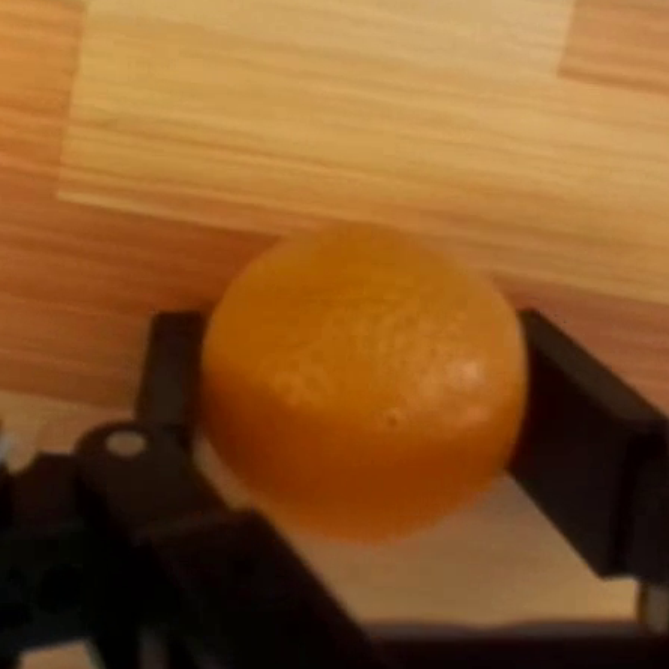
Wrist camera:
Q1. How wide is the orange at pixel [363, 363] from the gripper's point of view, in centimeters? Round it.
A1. ~4 cm

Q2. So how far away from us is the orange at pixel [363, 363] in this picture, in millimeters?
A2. ~138 mm

